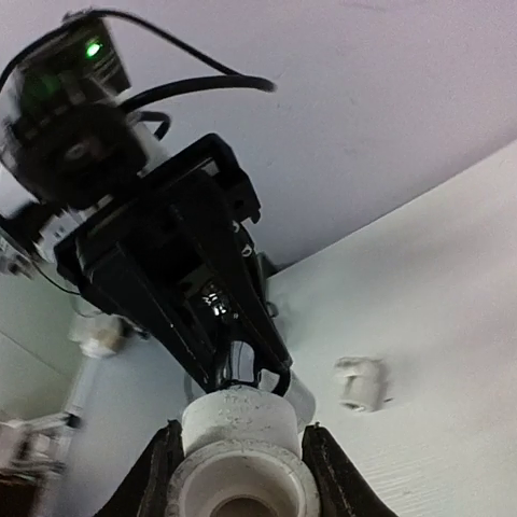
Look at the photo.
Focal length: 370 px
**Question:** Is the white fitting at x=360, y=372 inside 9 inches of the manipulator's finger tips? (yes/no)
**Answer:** no

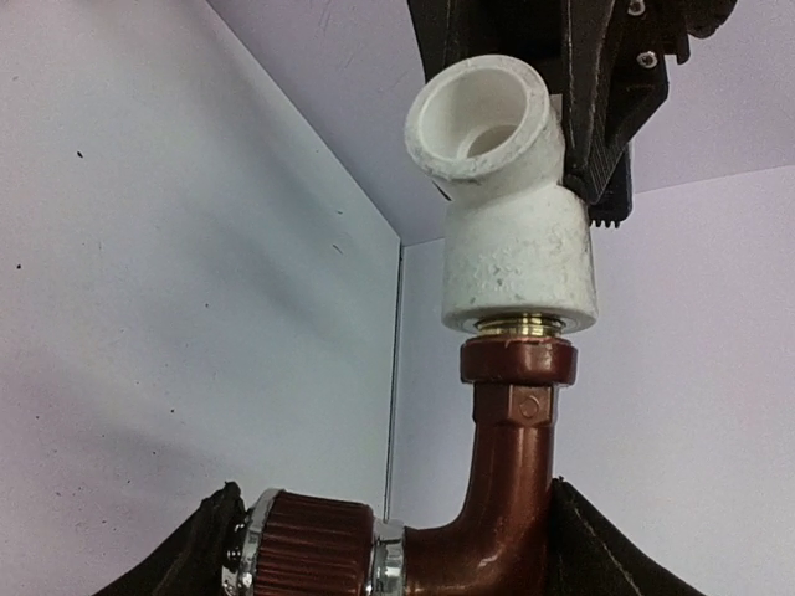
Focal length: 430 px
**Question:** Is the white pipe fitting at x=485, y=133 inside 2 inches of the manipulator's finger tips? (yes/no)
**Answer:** no

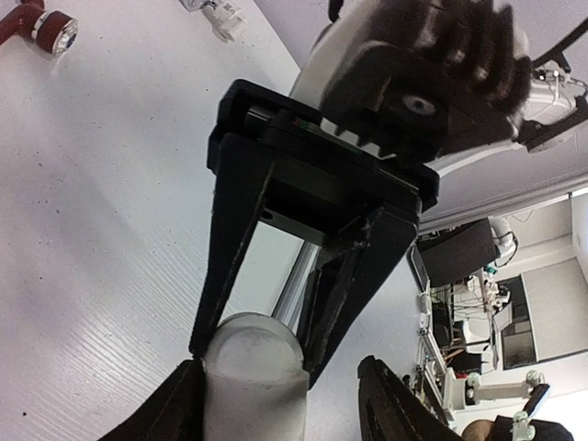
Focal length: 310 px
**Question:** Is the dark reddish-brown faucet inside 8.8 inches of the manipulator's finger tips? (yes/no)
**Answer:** no

